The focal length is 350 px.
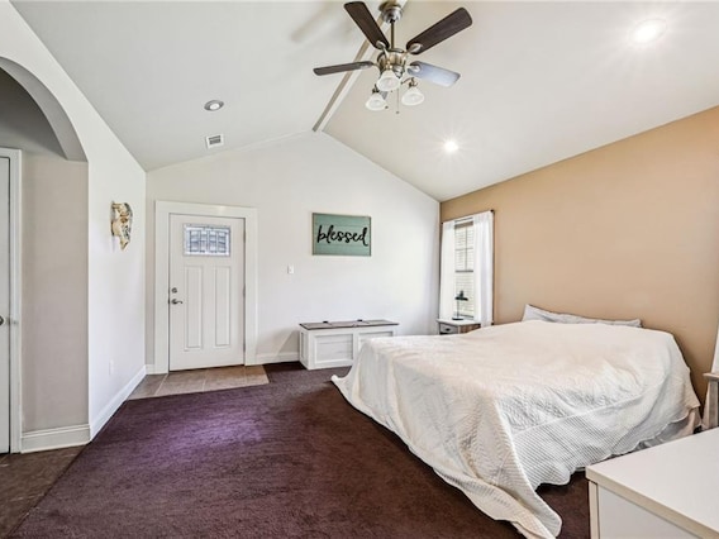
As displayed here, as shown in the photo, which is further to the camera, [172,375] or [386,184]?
[386,184]

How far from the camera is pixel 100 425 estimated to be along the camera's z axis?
8.46 ft

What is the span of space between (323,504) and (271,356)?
2.98 metres

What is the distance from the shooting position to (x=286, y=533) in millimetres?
1577

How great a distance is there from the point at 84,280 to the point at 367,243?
3464 mm

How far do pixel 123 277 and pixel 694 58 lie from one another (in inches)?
185

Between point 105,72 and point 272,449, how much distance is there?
2687 millimetres

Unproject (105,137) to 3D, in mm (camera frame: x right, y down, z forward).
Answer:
(-2031, -1056, 2723)

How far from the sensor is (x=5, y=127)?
2.18 meters

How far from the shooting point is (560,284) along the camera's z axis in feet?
12.0

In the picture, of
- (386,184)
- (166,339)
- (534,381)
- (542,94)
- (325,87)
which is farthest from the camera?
(386,184)

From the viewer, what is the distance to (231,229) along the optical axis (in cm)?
444

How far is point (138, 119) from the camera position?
2.82 meters

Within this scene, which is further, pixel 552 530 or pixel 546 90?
pixel 546 90

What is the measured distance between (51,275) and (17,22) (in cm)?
146

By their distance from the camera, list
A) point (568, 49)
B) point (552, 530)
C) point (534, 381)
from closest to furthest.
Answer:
point (552, 530)
point (534, 381)
point (568, 49)

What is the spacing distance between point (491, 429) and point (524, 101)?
2.75 metres

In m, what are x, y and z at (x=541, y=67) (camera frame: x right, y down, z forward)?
(1.38, -1.54, 2.67)

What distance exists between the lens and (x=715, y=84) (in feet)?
7.96

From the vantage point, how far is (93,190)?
245 centimetres

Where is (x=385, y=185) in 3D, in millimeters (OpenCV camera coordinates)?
(386, -1275, 5269)

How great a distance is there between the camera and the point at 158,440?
95.5 inches

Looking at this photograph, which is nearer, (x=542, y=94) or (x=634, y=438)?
(x=634, y=438)
